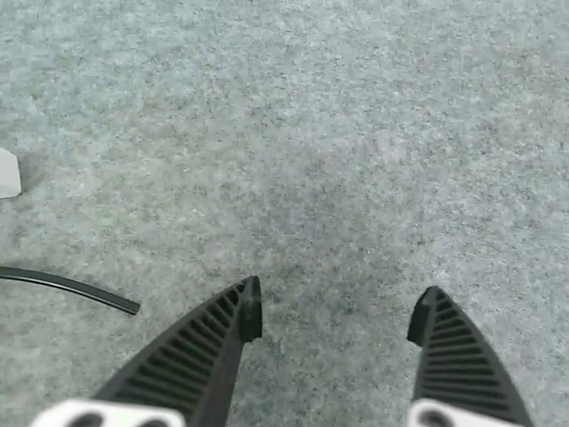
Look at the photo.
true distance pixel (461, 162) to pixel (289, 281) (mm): 121
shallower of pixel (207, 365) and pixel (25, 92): pixel (207, 365)
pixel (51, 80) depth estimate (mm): 218
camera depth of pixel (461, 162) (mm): 223
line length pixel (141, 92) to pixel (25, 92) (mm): 59
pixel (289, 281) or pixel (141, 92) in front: pixel (289, 281)
